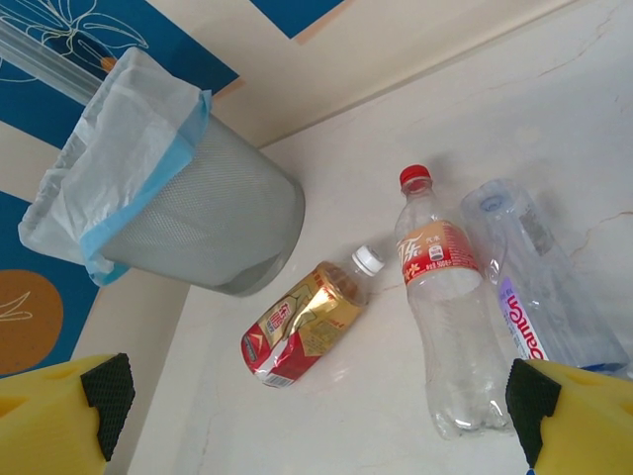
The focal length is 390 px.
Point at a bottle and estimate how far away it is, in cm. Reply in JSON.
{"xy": [467, 370], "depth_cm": 27.4}
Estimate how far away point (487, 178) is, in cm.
37.4
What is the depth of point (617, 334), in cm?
25.6
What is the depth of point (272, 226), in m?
0.520
